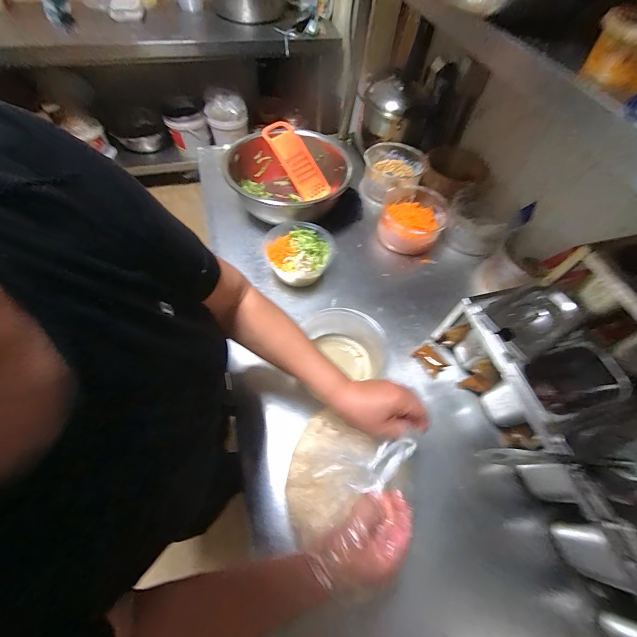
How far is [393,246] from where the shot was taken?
0.799 m

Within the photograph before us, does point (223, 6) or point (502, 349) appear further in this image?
point (223, 6)

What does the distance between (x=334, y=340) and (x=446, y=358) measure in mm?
239

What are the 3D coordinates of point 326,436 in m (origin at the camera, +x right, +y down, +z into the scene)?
(0.013, 0.191, 0.486)

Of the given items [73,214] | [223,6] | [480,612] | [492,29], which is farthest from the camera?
[223,6]

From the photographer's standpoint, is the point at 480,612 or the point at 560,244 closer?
the point at 480,612

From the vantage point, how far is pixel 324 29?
1.530 metres

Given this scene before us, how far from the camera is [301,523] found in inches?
17.06

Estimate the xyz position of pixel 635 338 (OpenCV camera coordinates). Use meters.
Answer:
(0.494, 0.032, 0.466)

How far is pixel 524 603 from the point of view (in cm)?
47.8

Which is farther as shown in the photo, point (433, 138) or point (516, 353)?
point (433, 138)

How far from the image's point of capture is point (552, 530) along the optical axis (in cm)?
48.5

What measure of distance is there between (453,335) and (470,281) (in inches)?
8.88

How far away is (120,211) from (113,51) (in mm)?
1584

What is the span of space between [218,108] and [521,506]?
2231 millimetres

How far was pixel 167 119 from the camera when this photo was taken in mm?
1769

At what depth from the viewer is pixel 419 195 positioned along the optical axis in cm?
81.9

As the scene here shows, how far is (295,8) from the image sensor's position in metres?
1.733

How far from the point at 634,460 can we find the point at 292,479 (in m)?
0.475

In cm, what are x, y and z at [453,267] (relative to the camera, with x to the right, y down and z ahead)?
(35.6, -13.5, 79.0)

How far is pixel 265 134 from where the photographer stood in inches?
32.96

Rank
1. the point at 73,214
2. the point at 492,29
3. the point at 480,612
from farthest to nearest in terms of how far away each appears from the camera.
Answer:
the point at 73,214
the point at 480,612
the point at 492,29

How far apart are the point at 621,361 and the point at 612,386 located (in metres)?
0.046
